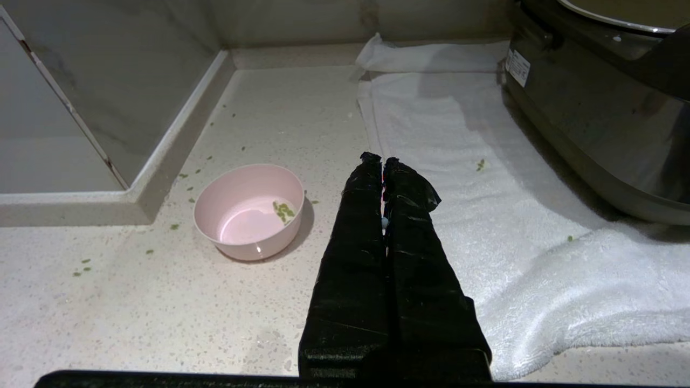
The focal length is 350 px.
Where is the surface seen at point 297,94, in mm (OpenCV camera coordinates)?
(-79, -183, 614)

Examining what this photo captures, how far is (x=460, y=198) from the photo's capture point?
1.367ft

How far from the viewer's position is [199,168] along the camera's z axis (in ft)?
1.595

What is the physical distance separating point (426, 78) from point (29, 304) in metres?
0.601

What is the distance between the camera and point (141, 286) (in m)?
0.369

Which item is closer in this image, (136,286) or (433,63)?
(136,286)

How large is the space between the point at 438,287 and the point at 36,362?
0.404 meters

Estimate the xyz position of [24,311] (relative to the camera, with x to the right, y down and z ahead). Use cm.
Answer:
(-32.3, 11.2, 36.1)

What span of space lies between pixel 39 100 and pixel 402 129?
0.416 m

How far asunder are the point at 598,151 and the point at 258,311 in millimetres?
361

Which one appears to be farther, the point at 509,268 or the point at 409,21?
the point at 409,21

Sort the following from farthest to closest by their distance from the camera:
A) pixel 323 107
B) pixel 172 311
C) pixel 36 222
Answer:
pixel 323 107
pixel 36 222
pixel 172 311

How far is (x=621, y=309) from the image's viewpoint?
0.303 m

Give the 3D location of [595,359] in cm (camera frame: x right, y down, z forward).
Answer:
(20.7, 13.0, 29.0)

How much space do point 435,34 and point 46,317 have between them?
70.3 centimetres

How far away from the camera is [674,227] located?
1.164ft

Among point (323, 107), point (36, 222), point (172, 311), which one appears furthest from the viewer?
point (323, 107)

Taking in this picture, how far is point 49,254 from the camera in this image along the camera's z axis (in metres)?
0.411

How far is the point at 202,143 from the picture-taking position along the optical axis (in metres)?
0.527

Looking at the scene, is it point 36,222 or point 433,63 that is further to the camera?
point 433,63

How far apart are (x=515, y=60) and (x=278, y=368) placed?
45.3 cm

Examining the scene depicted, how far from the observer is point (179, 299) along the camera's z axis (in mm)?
353

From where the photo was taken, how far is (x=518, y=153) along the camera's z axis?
45.7 cm
